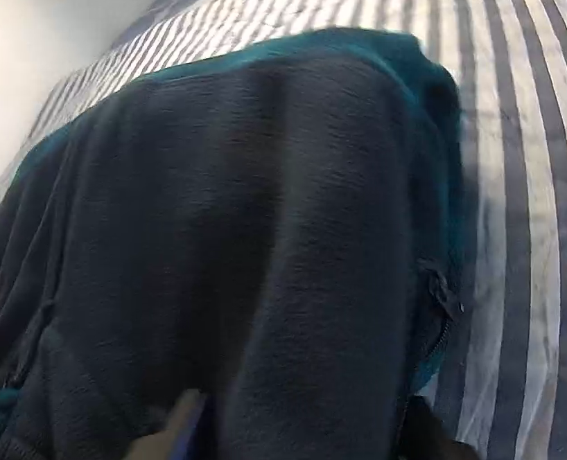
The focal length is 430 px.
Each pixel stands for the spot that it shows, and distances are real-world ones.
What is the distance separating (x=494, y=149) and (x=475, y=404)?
12.1 centimetres

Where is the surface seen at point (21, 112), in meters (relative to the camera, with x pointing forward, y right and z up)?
(0.595, -0.431, 0.208)

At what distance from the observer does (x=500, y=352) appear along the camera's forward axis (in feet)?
0.467

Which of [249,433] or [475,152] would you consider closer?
[249,433]

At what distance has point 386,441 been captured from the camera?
0.087 m

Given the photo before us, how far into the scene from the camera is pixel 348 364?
9.1 cm

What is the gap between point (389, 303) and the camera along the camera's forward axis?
0.325ft

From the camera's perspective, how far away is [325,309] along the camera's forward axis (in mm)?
95

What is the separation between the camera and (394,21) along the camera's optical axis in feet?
1.003

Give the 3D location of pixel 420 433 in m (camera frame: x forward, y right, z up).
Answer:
(0.089, 0.033, -0.048)

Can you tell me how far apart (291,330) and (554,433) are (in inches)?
4.32

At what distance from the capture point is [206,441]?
0.096m

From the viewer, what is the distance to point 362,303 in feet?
0.318

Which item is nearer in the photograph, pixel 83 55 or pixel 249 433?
pixel 249 433

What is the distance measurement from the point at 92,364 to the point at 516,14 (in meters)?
0.320

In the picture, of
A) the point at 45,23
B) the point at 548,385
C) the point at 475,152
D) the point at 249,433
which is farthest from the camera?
the point at 45,23

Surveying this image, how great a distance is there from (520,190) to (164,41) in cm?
53.3
